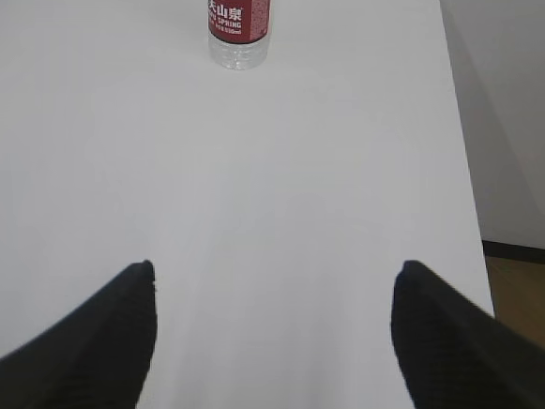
Tell me the distance from the viewpoint to the bottle at (239, 21). (Unit: m)
Roughly 0.435m.
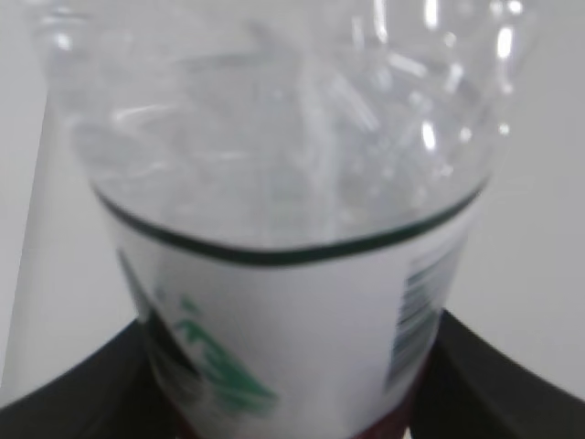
Tell me the distance from the viewpoint to the surface at (25, 124). (Unit: m)
Roughly 0.480m.
